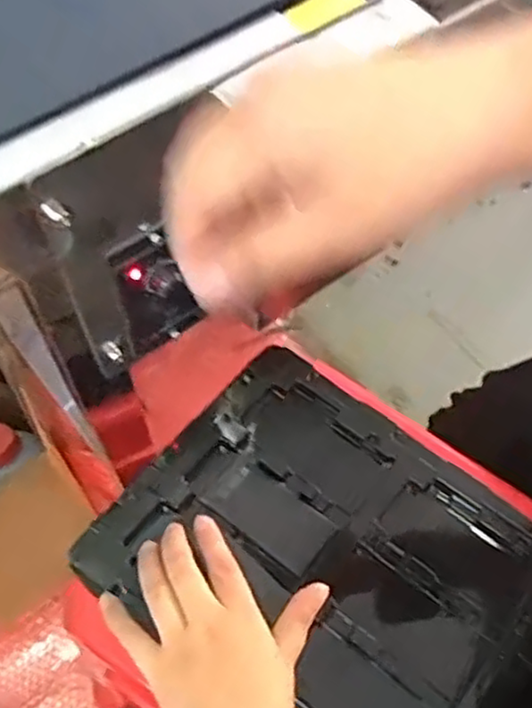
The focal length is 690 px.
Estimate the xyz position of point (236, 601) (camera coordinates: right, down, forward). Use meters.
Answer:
(-0.018, 0.145, 0.385)

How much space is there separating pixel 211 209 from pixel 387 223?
0.061 meters

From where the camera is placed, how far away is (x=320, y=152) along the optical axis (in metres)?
0.224

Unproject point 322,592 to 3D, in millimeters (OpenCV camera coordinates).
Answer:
(35, 146, 405)

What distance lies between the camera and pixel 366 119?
0.719 ft

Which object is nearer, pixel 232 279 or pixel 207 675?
pixel 232 279

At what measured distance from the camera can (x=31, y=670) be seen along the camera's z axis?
87.4cm

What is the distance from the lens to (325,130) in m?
0.222

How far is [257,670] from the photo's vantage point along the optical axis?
36.1 cm

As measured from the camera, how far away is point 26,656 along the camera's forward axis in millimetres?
879

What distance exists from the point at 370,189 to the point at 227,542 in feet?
0.863

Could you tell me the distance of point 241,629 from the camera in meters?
0.375

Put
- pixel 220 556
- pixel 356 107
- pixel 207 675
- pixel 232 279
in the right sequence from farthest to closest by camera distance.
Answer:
pixel 220 556 → pixel 207 675 → pixel 232 279 → pixel 356 107

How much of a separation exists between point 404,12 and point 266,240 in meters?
0.211

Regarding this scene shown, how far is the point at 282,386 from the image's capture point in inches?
19.87

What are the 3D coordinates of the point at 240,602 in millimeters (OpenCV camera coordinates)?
(-15, 145, 385)

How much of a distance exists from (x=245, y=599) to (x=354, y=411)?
165 millimetres

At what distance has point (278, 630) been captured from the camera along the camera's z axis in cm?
38.0

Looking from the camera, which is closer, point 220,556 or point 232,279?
point 232,279

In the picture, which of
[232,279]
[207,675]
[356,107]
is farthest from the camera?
[207,675]

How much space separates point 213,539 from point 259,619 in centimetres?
6.0

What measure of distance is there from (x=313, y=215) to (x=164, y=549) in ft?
0.822
